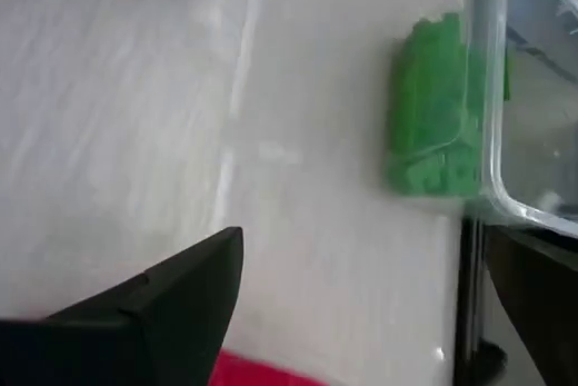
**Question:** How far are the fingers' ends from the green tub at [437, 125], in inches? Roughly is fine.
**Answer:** 11 in

